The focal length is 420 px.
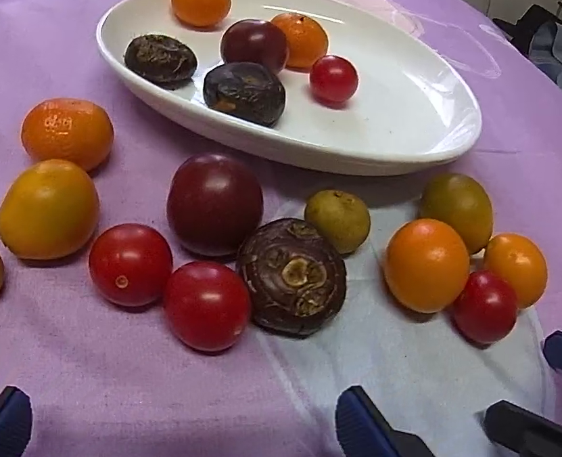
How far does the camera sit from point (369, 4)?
0.452 m

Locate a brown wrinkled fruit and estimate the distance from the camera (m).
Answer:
(291, 276), 0.145 m

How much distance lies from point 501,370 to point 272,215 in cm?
12.9

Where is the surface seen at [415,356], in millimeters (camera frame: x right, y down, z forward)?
(56, 49, 157)

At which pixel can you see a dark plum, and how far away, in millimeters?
(214, 205), 149 millimeters

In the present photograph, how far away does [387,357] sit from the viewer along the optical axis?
154 millimetres

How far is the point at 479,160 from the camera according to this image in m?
0.279

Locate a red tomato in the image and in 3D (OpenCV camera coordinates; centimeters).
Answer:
(333, 80), at (3.4, -8.8, 23.8)

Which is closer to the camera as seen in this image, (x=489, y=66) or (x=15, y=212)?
(x=15, y=212)

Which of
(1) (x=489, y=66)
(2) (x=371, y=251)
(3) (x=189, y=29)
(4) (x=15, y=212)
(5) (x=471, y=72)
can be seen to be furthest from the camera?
(1) (x=489, y=66)

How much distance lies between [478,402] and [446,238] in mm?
68

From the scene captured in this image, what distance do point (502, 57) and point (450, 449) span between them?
0.515m

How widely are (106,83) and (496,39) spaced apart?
0.560 metres

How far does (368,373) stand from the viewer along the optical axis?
14.7cm

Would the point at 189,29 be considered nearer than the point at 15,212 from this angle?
No

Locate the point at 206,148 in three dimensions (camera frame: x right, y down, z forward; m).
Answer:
(-0.037, -0.041, 0.209)

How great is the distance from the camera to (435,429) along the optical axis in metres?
0.138

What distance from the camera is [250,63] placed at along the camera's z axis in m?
0.217

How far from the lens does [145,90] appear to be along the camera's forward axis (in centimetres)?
17.5

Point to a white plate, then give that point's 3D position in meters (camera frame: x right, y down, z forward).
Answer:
[412,134], at (0.087, -0.061, 0.255)

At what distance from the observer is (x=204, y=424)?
4.74 inches
